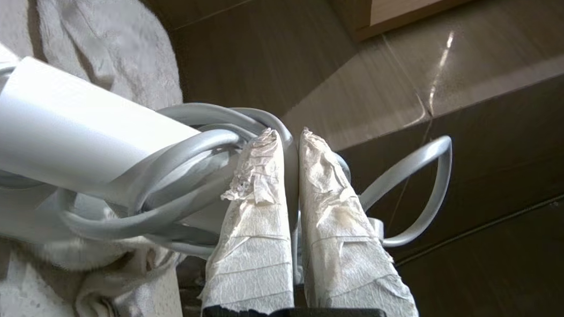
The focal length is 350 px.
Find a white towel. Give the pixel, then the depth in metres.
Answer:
(92, 29), 0.245 metres

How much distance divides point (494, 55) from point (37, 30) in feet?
1.48

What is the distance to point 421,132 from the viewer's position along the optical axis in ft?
1.33

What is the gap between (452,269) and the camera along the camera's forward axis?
112.6cm

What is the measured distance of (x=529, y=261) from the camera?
3.644ft

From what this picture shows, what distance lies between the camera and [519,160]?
0.59m

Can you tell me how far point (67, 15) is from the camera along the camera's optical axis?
0.24 metres

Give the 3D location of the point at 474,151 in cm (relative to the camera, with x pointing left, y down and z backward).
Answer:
(-26.5, -1.0, -49.6)

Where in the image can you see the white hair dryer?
(76, 131)

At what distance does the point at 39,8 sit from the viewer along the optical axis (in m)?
0.24

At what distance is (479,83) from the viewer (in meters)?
0.40

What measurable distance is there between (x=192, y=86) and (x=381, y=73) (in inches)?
9.33

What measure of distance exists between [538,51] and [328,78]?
0.23m

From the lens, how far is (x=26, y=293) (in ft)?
0.55

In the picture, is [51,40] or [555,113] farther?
[555,113]

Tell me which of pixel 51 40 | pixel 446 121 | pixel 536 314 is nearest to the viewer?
pixel 51 40

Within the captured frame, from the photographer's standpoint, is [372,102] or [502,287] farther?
[502,287]

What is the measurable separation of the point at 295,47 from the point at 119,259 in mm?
340

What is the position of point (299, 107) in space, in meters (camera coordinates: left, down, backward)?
(-0.019, -0.060, -0.413)
